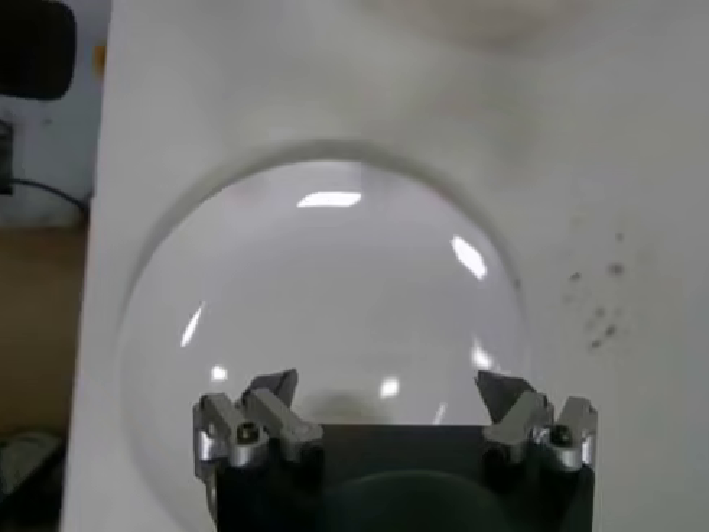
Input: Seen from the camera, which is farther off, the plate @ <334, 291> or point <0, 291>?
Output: point <0, 291>
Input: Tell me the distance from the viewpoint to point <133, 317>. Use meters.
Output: 0.347 meters
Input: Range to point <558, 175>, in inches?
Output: 16.4 inches
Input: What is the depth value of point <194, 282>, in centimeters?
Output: 36.3 centimeters
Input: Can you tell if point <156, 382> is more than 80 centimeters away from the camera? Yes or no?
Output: no
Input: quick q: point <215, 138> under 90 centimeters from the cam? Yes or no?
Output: yes
